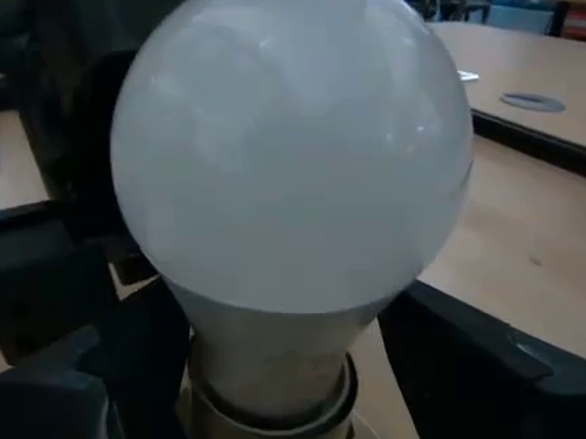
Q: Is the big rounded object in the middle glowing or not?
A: It is not glowing.
Q: up/down in my cam frame to face the globe located at x=293, y=142
A: up
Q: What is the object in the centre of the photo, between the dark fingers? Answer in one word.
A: Bulb
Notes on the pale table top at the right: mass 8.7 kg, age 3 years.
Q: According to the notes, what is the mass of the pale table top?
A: 8.7 kg
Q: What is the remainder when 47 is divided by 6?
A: The remainder is 5.
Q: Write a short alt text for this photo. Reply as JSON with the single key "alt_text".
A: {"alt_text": "Close-up of an unlit white light bulb between dark gripper fingers, with pale table tops behind it"}
